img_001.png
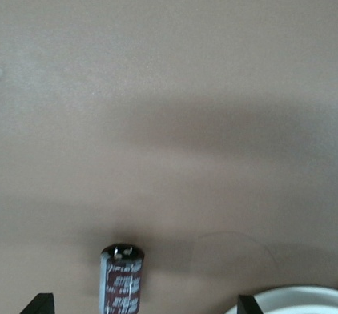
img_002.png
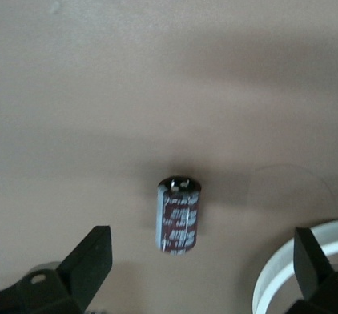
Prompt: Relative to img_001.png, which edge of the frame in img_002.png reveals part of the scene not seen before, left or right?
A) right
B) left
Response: B

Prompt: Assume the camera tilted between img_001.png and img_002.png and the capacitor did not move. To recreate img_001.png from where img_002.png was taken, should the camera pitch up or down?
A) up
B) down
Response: A

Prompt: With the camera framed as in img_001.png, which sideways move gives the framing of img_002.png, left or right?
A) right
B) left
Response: B

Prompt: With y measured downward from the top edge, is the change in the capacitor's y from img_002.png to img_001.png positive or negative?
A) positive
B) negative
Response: A

